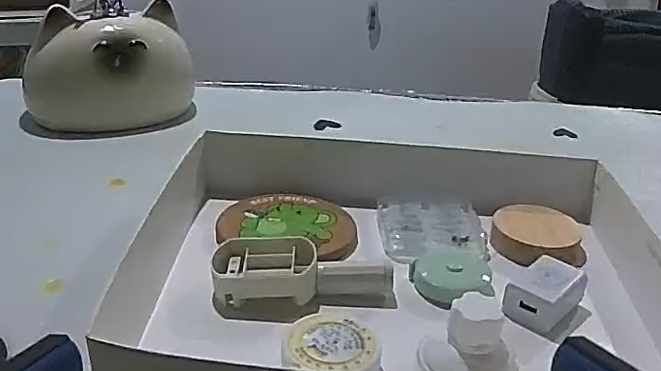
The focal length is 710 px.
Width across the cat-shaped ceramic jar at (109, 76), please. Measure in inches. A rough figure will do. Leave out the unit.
5
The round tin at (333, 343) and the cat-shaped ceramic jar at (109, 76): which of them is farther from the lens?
cat-shaped ceramic jar
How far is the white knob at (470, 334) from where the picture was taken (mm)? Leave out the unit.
364
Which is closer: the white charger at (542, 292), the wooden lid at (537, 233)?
white charger
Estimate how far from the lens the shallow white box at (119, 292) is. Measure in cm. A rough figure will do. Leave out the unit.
36
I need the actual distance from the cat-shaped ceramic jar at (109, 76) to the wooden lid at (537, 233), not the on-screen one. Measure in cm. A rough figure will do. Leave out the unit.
41
